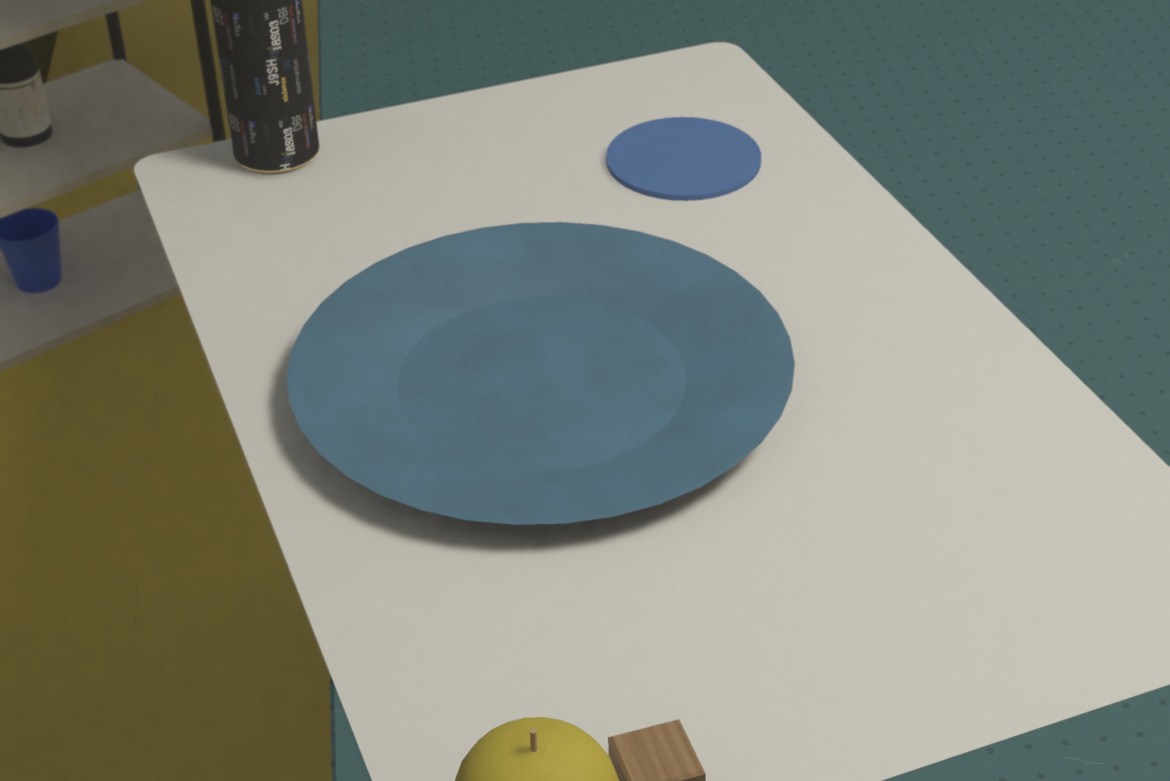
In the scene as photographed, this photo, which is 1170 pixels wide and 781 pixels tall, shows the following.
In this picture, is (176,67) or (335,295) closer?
(335,295)

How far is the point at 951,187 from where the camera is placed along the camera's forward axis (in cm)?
109.7

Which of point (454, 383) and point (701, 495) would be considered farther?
point (454, 383)

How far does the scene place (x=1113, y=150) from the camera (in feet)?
3.704

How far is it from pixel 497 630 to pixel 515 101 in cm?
48.5

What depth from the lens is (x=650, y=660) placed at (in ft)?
2.593

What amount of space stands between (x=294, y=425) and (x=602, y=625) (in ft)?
0.696

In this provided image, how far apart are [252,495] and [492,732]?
60.07 inches

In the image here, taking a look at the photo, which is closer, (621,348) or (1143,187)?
(621,348)

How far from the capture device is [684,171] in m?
1.109

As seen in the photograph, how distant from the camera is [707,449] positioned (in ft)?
2.895

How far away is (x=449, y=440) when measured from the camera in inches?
35.71

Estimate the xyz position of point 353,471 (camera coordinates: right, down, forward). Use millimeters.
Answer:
(-110, 38, 868)

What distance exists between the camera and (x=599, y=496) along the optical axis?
33.72 inches

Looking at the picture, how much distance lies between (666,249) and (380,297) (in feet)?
0.527

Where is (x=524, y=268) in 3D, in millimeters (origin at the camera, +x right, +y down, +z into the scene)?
(-34, -68, 1017)

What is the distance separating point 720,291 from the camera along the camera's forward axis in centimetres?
98.7
